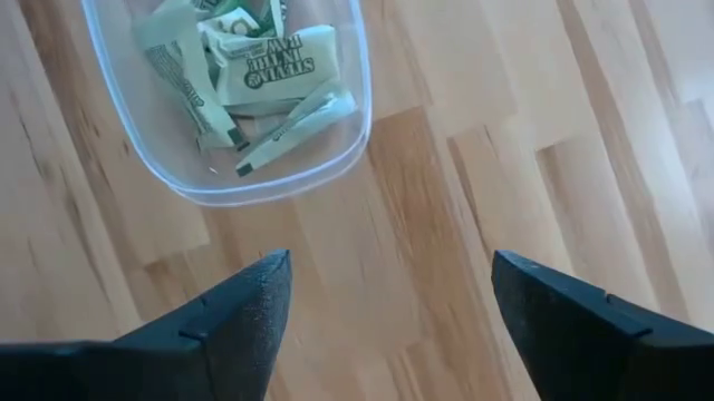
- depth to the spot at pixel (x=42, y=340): 170 mm
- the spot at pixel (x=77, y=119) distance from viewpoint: 174 mm
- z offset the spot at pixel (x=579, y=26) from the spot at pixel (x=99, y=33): 36 mm
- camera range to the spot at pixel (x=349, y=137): 193 mm
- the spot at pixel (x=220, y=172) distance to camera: 183 mm
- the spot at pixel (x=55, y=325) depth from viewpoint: 171 mm
